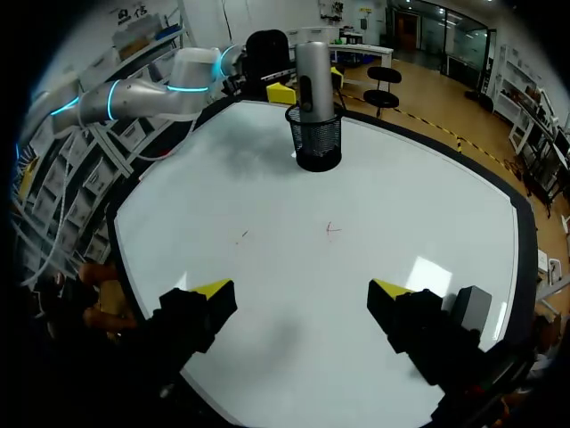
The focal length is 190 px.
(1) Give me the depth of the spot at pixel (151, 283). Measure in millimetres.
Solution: Roughly 239 mm.
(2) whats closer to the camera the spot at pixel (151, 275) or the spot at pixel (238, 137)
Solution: The spot at pixel (151, 275).
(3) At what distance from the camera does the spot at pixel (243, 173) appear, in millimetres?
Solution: Roughly 337 mm.
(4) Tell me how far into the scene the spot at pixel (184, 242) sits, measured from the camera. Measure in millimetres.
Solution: Roughly 274 mm.
